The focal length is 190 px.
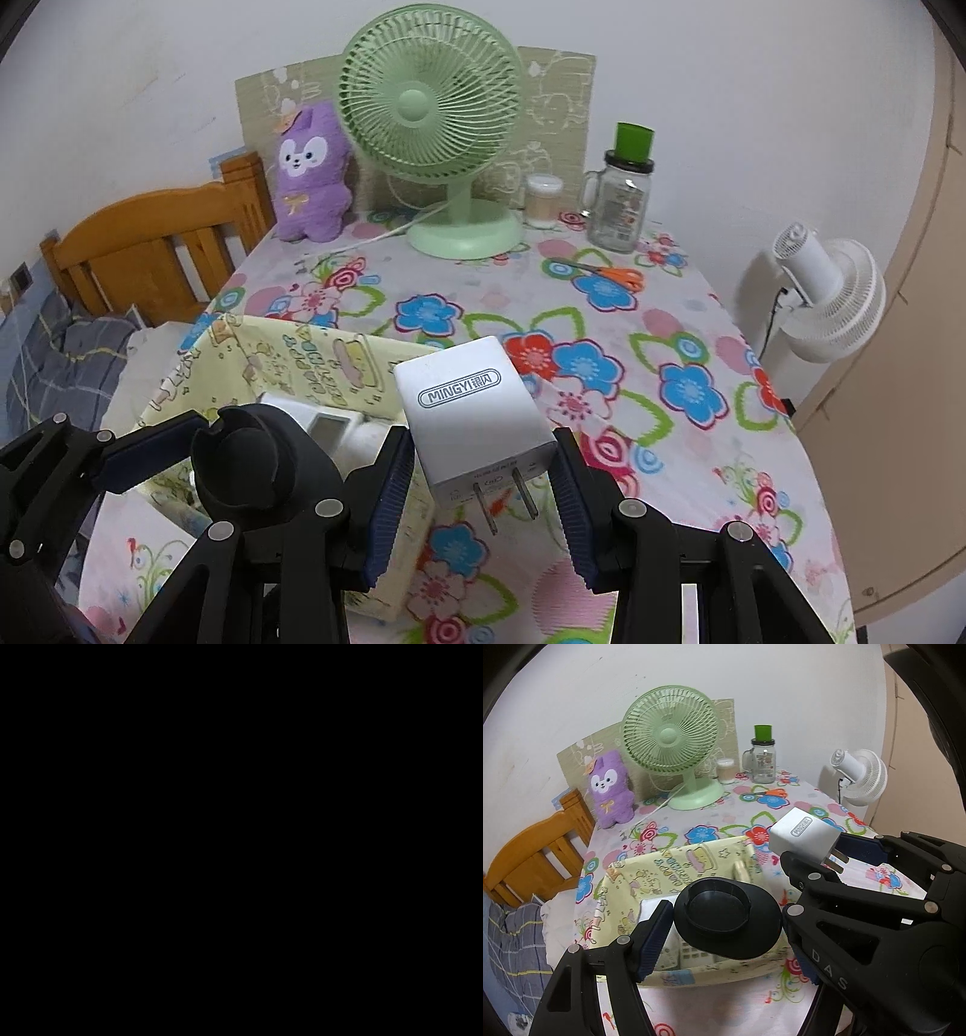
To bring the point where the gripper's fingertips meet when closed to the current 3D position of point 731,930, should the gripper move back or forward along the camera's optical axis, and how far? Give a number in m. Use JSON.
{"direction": "back", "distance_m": 0.035}

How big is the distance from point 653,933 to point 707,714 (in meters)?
0.391

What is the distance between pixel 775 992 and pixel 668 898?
0.683 ft

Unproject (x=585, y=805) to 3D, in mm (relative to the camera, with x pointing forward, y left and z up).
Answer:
(473, 472, 166)

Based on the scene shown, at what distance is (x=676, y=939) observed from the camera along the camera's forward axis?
0.703 feet

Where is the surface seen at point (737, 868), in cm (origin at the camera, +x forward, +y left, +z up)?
(22.8, -1.4, -1.7)

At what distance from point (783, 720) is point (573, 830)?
883 millimetres

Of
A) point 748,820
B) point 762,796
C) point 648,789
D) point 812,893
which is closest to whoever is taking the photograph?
point 812,893

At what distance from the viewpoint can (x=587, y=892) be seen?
1.023ft

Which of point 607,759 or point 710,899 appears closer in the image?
point 710,899

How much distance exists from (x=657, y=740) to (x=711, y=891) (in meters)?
0.336

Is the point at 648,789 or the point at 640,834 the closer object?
the point at 640,834

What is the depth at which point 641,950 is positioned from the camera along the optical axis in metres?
0.065

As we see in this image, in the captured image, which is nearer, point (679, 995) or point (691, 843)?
point (679, 995)

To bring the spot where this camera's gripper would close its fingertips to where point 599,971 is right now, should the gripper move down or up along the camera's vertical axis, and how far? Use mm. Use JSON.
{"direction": "down", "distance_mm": 18}

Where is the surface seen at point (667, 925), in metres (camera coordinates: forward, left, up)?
(0.095, 0.033, -0.040)

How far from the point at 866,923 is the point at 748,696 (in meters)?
0.690

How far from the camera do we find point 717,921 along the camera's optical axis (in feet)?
0.343

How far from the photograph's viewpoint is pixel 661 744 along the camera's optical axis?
1.014 ft

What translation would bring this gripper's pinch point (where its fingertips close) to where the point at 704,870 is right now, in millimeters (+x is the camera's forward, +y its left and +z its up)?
(121, 30, 13)

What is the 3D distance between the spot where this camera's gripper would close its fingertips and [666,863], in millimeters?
132

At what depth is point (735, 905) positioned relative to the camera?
0.368ft

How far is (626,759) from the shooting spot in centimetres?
45.8

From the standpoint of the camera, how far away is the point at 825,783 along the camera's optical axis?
82.7 cm

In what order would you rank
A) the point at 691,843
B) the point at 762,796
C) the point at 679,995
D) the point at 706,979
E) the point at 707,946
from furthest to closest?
the point at 762,796 > the point at 691,843 > the point at 679,995 > the point at 706,979 > the point at 707,946

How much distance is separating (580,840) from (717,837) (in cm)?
54.6

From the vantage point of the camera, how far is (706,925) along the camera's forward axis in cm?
10.3
